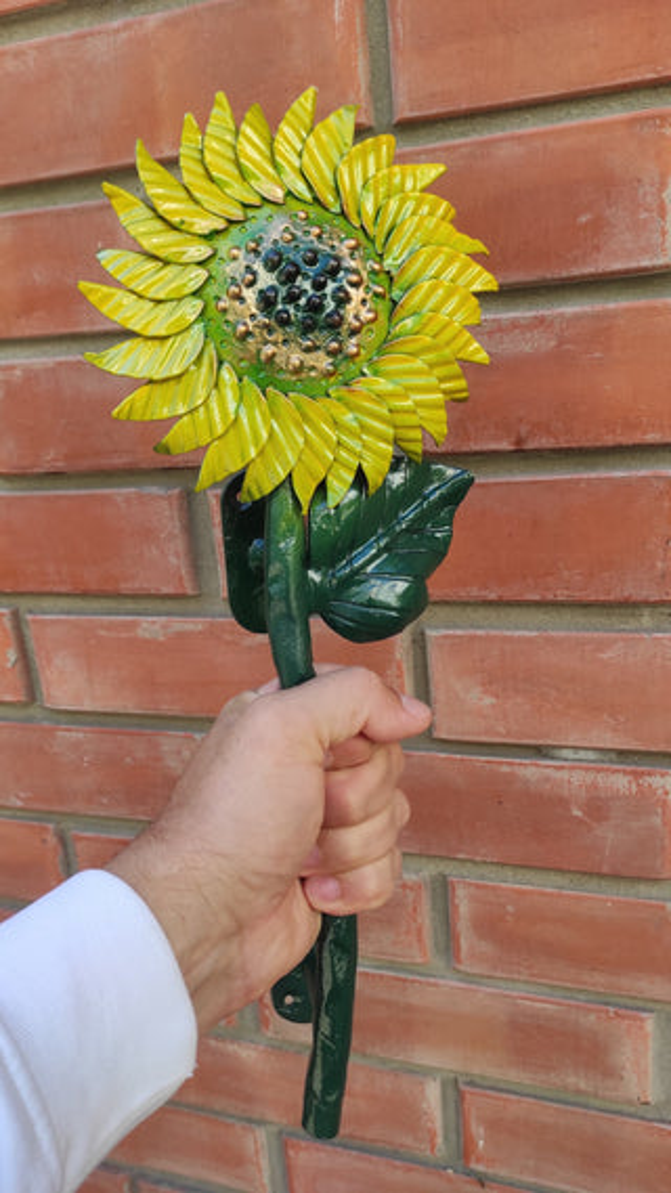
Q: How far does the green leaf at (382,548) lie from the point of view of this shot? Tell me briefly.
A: Roughly 45.7 cm.
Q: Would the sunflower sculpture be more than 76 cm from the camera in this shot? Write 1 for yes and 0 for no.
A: 0
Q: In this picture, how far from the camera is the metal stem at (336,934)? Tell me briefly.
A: Maybe 50.3 cm.
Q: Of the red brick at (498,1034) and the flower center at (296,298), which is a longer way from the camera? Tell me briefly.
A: The red brick sits farther back.
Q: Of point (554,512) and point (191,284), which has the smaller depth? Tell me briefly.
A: Pretty sure it's point (191,284).
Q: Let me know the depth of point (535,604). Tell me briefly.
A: It's roughly 56.3 cm from the lens.
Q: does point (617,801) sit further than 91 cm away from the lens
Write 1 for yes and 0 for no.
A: 0
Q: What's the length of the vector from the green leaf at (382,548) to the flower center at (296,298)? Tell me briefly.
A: I get 9.9 cm.
